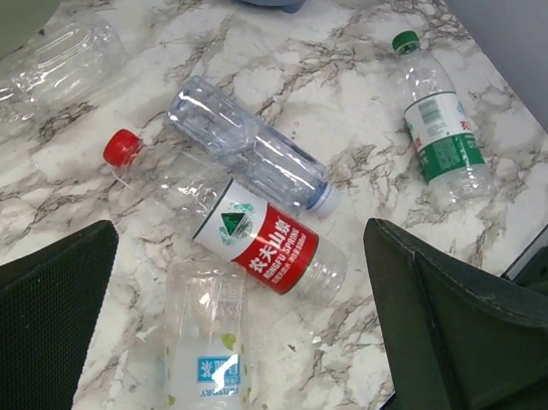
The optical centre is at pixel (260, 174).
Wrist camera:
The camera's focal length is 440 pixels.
Give the vector from the gripper fingertips to the bottle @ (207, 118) in cm, in the camera frame with x forward, y right, z down.
(25.0, -4.1, -7.0)

Find x, y, z, in cm, such that the label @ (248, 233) is at the fingertip point plus (x, y, z) along the camera axes x forward, y right, z down.
(20.1, -0.2, 2.9)

